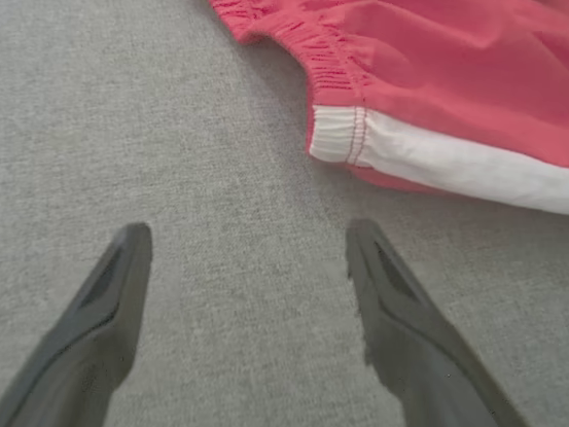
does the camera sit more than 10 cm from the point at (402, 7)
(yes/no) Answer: yes
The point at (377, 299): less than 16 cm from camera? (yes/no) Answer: yes
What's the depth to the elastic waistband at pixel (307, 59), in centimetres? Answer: 17.4 cm.
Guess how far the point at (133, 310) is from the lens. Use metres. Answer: 0.087 m or so.
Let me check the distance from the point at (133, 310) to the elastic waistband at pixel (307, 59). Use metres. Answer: Estimated: 0.117 m.
